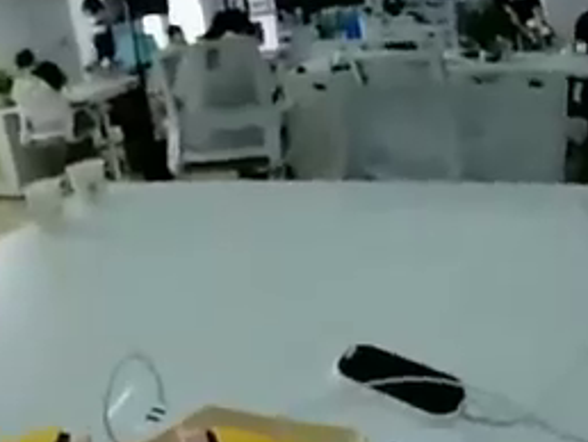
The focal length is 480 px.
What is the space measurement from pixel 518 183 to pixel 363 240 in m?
0.371

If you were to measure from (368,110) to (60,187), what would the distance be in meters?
0.604

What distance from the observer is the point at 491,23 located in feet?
8.605

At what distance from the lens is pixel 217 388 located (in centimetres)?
41.2

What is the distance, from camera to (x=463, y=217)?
711 millimetres

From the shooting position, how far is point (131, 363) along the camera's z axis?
44.3 cm

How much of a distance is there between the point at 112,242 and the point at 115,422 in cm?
40.3

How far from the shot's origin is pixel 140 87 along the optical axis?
382.0cm

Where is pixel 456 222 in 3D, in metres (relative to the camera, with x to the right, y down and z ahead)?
(0.247, 0.003, 0.697)

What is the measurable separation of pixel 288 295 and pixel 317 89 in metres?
2.037

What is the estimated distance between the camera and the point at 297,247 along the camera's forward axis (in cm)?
66.7

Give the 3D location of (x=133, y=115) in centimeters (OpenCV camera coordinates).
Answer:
(-133.8, -91.0, 387.2)

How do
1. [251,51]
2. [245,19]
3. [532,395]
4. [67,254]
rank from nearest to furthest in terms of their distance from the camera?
1. [532,395]
2. [67,254]
3. [251,51]
4. [245,19]

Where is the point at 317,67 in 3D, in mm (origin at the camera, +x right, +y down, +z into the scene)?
(165, -845, 2622)

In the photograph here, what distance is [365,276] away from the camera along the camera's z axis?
579 millimetres

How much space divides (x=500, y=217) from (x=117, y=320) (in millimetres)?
566

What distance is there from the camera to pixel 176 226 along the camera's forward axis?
0.755m

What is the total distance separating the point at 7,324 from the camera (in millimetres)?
500

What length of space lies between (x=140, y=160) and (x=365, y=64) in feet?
8.270

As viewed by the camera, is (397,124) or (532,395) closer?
(532,395)

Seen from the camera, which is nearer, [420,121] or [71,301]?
[71,301]

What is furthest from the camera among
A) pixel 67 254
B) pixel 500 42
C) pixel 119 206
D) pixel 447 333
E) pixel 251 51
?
pixel 500 42

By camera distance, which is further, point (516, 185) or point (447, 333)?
point (516, 185)
